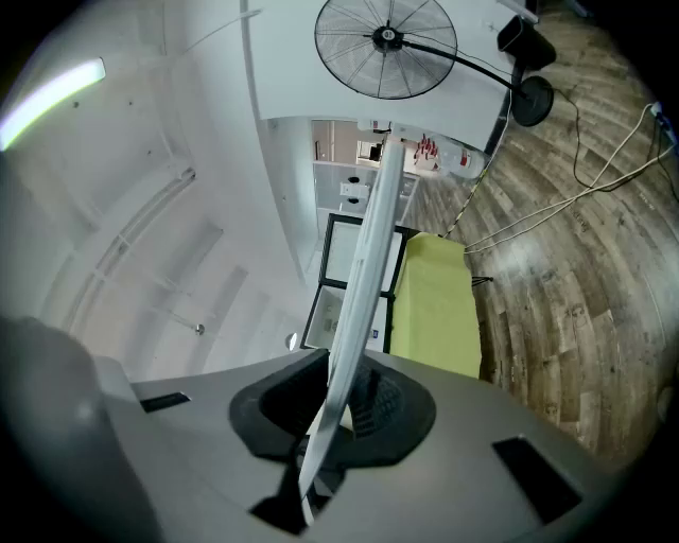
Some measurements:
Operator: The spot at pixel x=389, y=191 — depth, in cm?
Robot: 6.5 centimeters
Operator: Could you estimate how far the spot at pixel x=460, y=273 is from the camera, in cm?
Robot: 81.0 centimeters
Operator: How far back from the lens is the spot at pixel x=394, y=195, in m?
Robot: 0.065 meters
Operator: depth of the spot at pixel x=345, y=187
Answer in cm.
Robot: 360.7 centimeters
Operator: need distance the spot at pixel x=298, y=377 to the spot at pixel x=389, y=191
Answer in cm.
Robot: 9.8 centimeters
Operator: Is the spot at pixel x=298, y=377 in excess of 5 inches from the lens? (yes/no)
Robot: no
